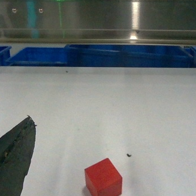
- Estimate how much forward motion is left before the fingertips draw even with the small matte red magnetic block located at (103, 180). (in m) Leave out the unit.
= 0.09
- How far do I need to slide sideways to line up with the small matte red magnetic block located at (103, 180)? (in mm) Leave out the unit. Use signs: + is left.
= 18
